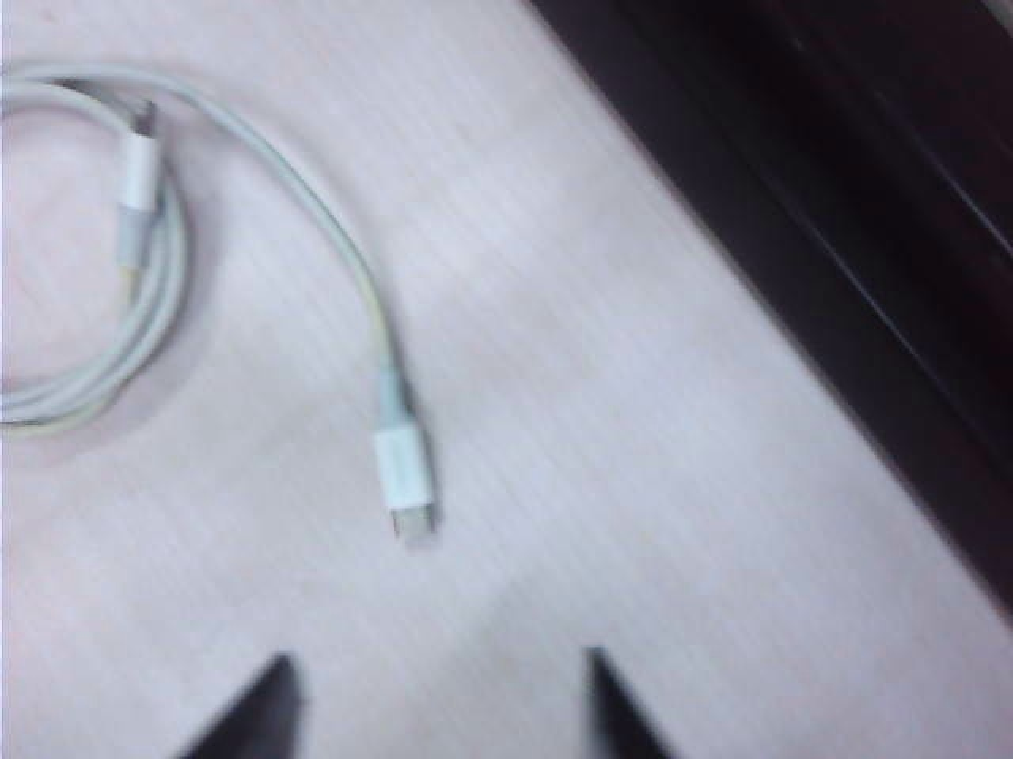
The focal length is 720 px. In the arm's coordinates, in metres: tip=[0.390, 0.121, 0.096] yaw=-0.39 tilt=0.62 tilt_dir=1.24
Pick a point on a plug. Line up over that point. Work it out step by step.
Plug: at (402, 473)
Where the gripper would land: (487, 573)
Gap right in the image ≈ -0.018 m
Gap up in the image ≈ 0.021 m
Image right, in the arm's axes = (cos(yaw), sin(yaw)) = (cos(-0.39), sin(-0.39)) = (0.925, -0.380)
Image up, in the arm's axes = (-sin(yaw), cos(yaw)) = (0.380, 0.925)
Move = gap right × image right + gap up × image up = -0.018 × (0.925, -0.380) + 0.021 × (0.380, 0.925) = (-0.009, 0.026) m
Target = tip + move = (0.390, 0.121) + (-0.009, 0.026) = (0.381, 0.147) m
Distance to move = √((-0.009)² + 0.026²) = 0.028 m
Lined up before the move (within 0.02 m)? 0.028 ≥ 0.02, so no
